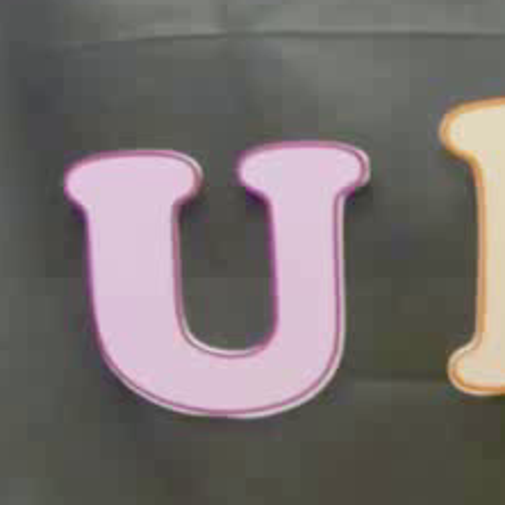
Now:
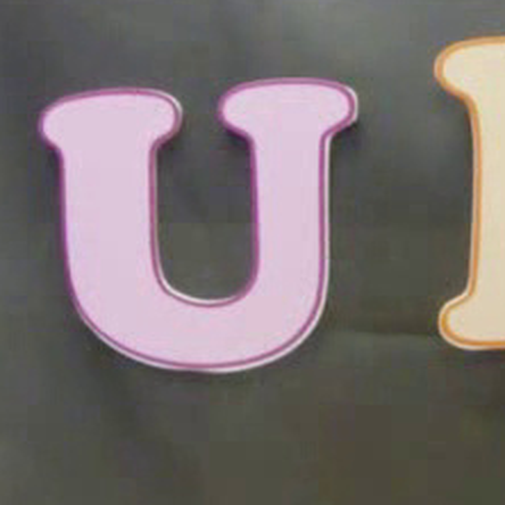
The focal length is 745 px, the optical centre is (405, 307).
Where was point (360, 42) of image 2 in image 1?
[369, 103]
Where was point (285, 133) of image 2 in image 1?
[300, 194]
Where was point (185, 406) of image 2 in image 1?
[211, 449]
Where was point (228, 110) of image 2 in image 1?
[245, 172]
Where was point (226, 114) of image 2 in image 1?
[243, 176]
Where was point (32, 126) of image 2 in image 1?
[57, 186]
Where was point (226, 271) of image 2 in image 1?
[247, 324]
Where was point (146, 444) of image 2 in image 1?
[176, 485]
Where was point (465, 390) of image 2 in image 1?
[474, 430]
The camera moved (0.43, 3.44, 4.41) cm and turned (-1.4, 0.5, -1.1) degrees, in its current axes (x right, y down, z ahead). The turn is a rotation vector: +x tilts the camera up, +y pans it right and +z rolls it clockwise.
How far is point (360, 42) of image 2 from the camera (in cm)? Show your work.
Same point in image 1: (369, 103)
Lens distortion: too large to triangulate
Depth by eye ≈ 62.3 cm
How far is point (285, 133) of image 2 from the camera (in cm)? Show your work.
Same point in image 1: (300, 194)
Lens distortion: too large to triangulate
Depth by eye ≈ 62.9 cm
